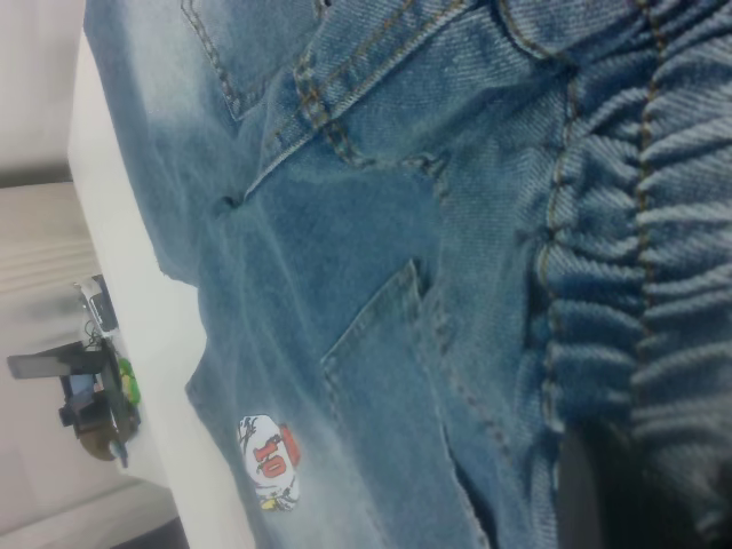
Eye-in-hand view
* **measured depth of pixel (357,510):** 33.0 centimetres
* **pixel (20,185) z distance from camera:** 105.9 centimetres
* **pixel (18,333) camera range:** 245.0 centimetres
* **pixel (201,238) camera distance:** 38.9 centimetres
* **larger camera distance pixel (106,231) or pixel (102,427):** pixel (102,427)
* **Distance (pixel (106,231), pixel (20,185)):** 33.8 centimetres
